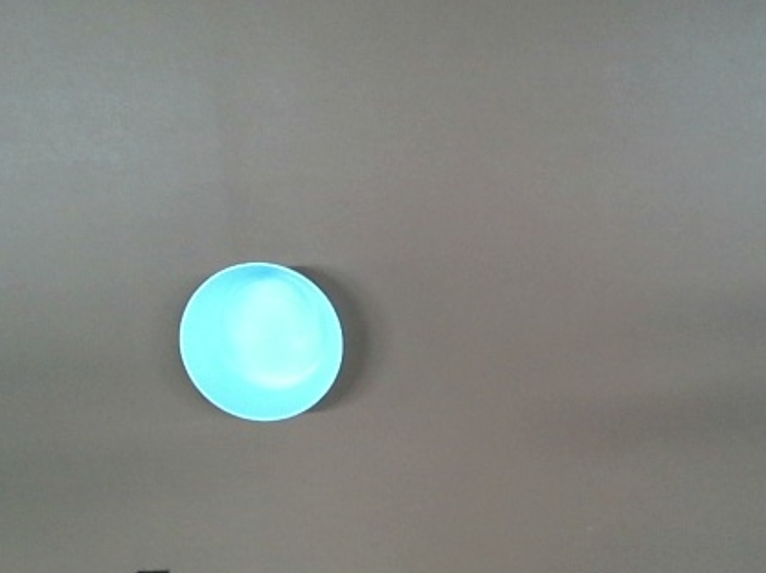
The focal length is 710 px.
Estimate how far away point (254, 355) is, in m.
0.564
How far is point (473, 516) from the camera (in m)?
0.585
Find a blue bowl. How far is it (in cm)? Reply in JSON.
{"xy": [259, 329], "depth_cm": 56.0}
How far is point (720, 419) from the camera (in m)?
0.566
